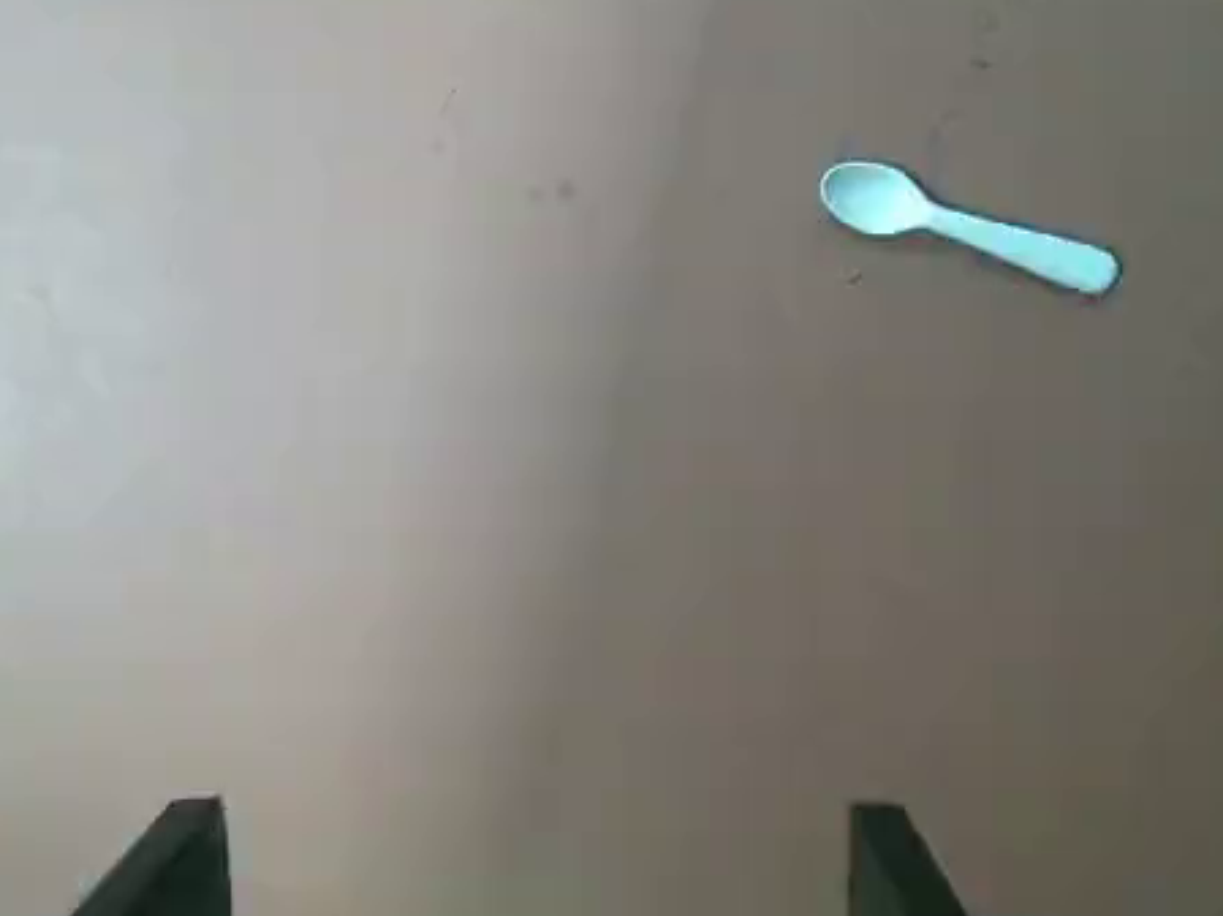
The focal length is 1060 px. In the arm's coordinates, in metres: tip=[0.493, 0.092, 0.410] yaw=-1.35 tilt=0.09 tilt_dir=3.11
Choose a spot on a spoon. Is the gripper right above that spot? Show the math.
Spoon: at (968, 232)
Going straight down, the gripper lands at: (608, 390)
Offset right in the picture: about 0.180 m
Offset up in the picture: about 0.081 m
Picture right, in the arm's axes = (cos(yaw), sin(yaw)) = (cos(-1.35), sin(-1.35)) = (0.219, -0.976)
Picture up, in the arm's axes = (-sin(yaw), cos(yaw)) = (0.976, 0.219)
Move = offset right * picture right + offset up * picture up = 0.180 * (0.219, -0.976) + 0.081 * (0.976, 0.219) = (0.118, -0.158) m
Target = tip + move = (0.493, 0.092) + (0.118, -0.158) = (0.611, -0.066) m
Distance to move = sqrt(0.118^2 + (-0.158)^2) = 0.197 m
Lined up (within 0.02 m)? 0.197 >= 0.02, so no
